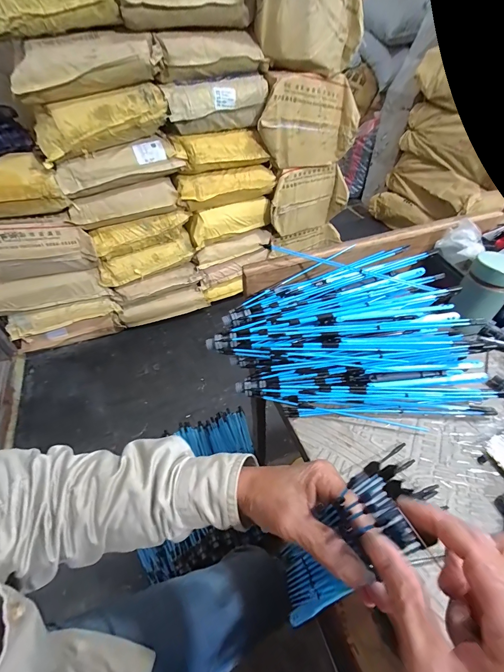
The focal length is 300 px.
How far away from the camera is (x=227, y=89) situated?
1.008m

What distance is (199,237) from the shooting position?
1.314 meters

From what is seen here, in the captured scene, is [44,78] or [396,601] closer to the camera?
[396,601]

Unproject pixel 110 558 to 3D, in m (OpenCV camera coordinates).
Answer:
(-0.361, 0.573, 0.822)

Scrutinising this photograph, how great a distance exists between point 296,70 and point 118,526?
4.545ft

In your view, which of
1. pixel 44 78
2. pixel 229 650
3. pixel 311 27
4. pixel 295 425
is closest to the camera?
pixel 295 425

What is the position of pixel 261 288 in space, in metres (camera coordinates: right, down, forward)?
(0.016, -0.072, 0.446)

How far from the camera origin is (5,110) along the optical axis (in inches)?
39.16

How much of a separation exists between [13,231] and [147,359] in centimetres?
64.8

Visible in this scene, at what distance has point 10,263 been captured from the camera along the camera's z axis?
1.102m

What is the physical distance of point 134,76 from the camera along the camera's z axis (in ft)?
3.099

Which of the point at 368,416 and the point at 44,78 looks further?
the point at 44,78

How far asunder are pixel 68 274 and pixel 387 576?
1.364m

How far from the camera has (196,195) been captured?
1.212 metres

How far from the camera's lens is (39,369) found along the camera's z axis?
134.1 centimetres

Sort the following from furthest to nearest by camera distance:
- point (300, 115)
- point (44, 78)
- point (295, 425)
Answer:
point (300, 115), point (44, 78), point (295, 425)

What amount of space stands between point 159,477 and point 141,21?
1.192 metres

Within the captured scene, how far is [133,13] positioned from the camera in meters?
0.821

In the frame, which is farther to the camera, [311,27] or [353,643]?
[311,27]

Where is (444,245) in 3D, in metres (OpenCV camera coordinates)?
(0.344, -0.162, 0.508)

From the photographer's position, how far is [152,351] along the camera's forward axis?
1382mm

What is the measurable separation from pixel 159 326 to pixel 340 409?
123.3 cm

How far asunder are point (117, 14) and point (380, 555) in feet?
4.249
